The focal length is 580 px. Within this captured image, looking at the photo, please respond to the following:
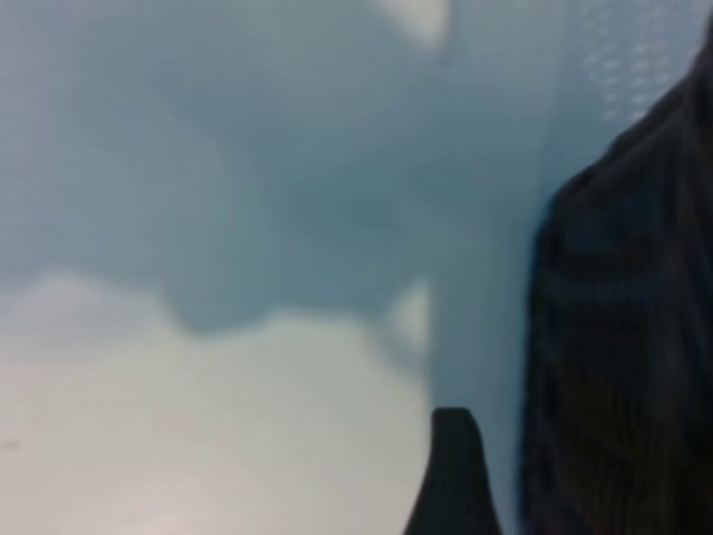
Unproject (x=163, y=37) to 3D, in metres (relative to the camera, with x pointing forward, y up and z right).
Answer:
(0.130, 0.048, -0.045)

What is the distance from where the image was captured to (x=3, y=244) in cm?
12.3

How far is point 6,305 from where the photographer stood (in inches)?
4.89

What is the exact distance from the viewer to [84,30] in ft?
0.411

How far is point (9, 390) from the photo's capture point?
0.126 metres

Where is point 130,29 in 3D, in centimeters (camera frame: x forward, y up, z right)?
(12.8, 4.9, -5.1)

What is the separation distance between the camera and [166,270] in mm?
133

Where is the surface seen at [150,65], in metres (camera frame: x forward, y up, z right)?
(0.129, 0.042, -0.047)

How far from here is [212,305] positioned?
13.7cm

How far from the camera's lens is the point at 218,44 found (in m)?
0.133

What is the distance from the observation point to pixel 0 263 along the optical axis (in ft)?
0.405

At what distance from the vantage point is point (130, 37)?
12.8cm
